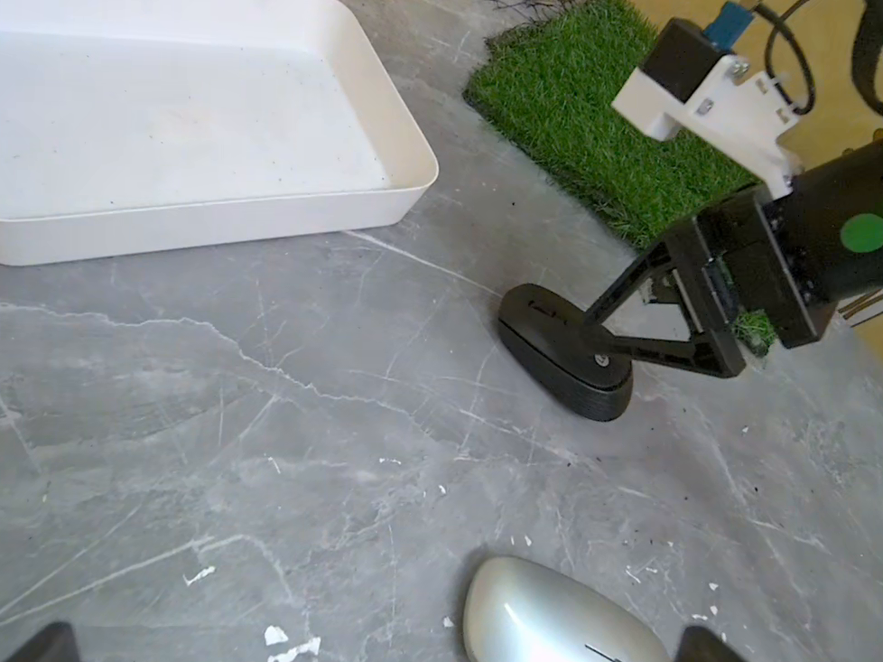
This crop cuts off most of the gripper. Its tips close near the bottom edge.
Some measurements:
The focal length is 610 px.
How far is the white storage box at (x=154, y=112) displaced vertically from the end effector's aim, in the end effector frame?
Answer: 0.9 in up
